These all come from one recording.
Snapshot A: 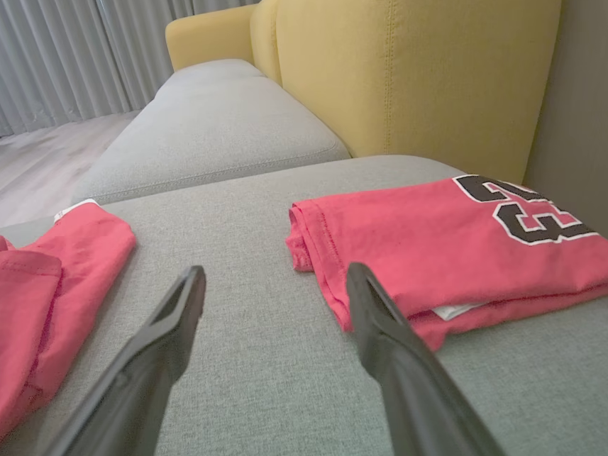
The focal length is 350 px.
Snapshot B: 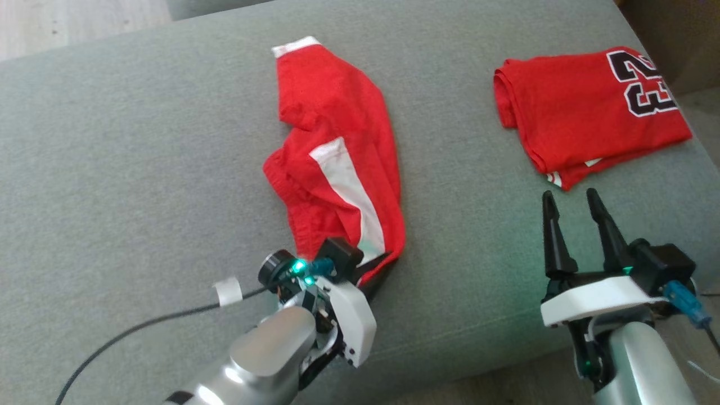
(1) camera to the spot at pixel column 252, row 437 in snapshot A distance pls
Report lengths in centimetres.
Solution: About 17.3 cm.
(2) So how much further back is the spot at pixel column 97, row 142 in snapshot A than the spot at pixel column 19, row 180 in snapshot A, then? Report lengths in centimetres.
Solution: About 53.5 cm.
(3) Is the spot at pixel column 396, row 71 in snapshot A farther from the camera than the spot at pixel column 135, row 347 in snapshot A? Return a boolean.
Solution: True
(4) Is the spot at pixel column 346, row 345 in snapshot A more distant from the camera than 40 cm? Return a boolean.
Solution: False
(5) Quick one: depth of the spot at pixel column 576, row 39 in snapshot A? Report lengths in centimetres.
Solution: About 58.0 cm.
